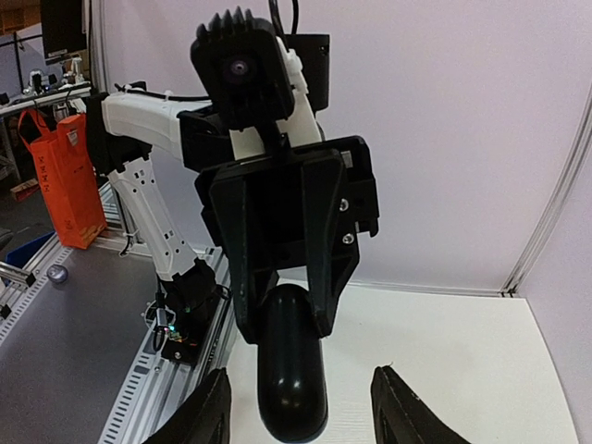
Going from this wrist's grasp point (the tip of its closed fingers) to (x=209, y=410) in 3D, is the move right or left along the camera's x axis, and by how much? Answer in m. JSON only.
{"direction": "left", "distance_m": 0.025}

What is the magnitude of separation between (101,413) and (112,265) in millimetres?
383

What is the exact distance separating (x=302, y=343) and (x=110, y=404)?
1.701 feet

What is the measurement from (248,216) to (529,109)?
2.040 feet

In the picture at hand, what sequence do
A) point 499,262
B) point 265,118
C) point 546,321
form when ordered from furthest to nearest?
point 499,262
point 546,321
point 265,118

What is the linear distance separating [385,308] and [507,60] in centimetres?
55.6

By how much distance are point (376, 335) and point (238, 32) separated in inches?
23.23

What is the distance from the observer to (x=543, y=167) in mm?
537

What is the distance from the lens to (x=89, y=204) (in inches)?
27.84

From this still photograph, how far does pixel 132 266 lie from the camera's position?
0.686 metres

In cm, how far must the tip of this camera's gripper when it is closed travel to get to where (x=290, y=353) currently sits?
1.1

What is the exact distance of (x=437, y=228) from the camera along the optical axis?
0.659 metres

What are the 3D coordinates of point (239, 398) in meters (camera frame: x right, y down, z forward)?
(-0.096, 0.291, 0.459)

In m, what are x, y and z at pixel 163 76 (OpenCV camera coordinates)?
(-0.258, -0.279, 0.528)

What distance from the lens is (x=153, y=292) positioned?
0.628 m

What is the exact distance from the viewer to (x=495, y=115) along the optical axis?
19.60 inches

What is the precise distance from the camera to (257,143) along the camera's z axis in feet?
0.577

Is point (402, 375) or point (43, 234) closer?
point (402, 375)

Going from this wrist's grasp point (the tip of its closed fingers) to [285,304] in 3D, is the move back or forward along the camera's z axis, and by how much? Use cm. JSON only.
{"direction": "forward", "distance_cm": 1.9}

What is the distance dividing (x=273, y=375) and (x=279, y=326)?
0.059ft

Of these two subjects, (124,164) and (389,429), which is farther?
(124,164)

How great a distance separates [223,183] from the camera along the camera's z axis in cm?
15.5

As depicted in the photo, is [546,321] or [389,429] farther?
[546,321]

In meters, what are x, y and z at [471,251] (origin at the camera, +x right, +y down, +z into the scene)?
(0.420, 0.072, 0.682)

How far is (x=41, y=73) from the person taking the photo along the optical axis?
259.2 cm

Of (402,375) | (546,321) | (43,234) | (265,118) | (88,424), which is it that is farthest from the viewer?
(43,234)

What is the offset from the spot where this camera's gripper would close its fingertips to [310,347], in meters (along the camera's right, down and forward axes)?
(0.003, -0.010, 0.009)
